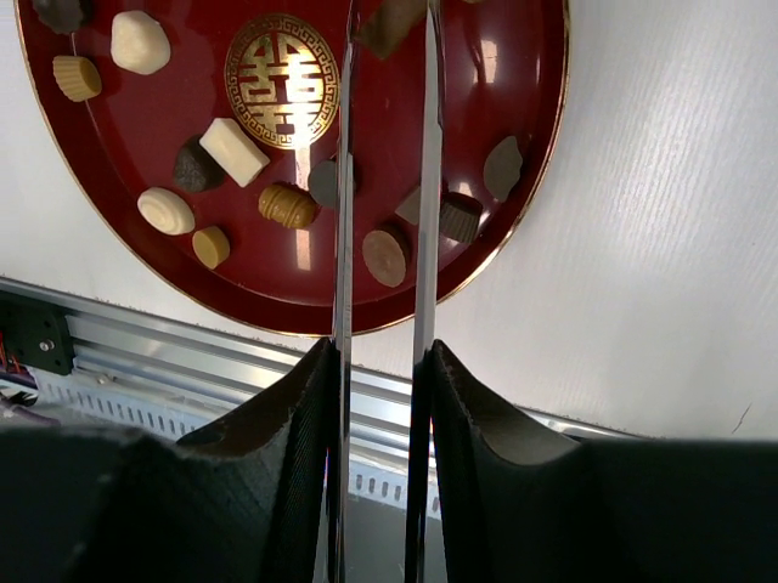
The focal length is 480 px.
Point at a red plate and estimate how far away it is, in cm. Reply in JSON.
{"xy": [119, 140], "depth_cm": 30.7}
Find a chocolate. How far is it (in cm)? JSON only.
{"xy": [198, 173], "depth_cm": 28.5}
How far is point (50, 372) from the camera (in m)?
0.44
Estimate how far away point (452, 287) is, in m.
0.27
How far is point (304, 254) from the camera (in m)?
0.31
